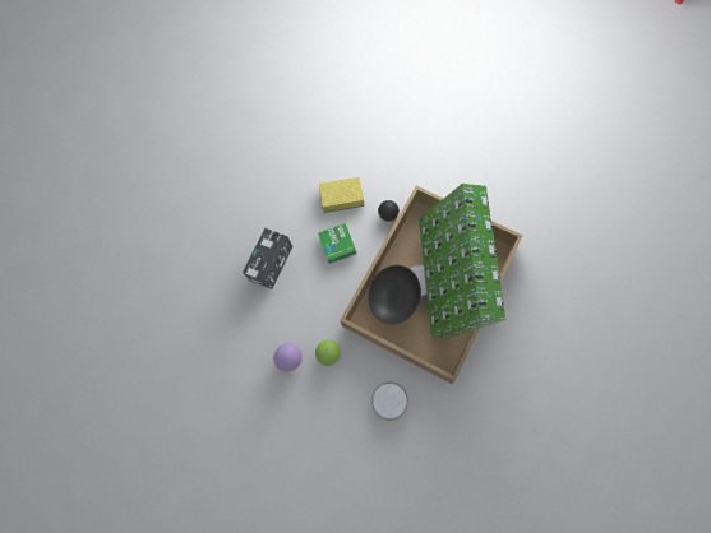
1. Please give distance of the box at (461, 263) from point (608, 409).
roughly 0.51 m
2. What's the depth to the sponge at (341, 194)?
roughly 1.38 m
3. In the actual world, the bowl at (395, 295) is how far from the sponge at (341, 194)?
roughly 0.31 m
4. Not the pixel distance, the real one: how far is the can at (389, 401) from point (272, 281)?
roughly 0.41 m
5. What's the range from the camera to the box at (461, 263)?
roughly 1.11 m
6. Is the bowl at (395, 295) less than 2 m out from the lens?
yep
